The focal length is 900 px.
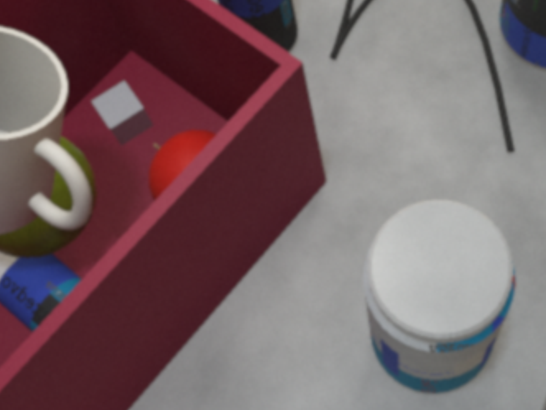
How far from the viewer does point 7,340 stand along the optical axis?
63.9 centimetres

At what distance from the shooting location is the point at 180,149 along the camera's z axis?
23.75 inches

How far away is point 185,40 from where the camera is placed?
589 mm

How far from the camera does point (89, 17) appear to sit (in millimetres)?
649

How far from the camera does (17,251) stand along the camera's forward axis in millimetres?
577

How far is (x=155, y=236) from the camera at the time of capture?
1.586ft

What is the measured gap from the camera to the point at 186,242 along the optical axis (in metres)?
0.52
